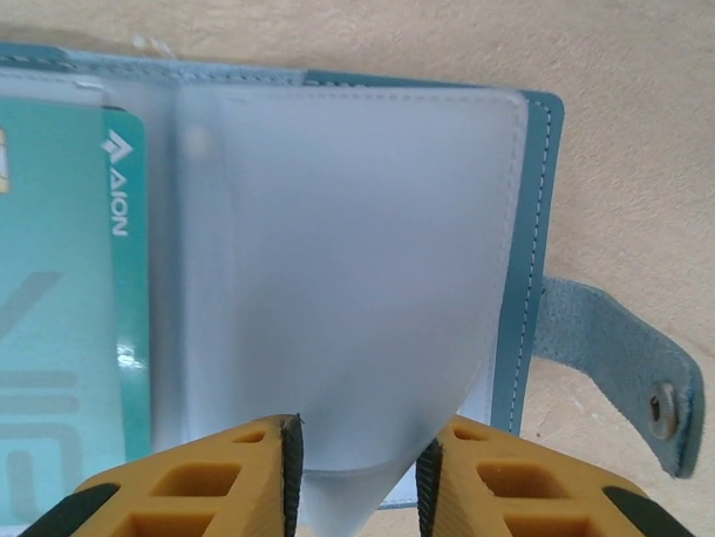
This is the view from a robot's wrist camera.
Depth to the teal credit card at (55, 318), please. Around 89 mm.
Depth to the surface at (73, 187), please. Around 84 mm.
Depth to the surface at (628, 80), please. Around 110 mm.
Depth to the surface at (509, 332), please. Around 116 mm.
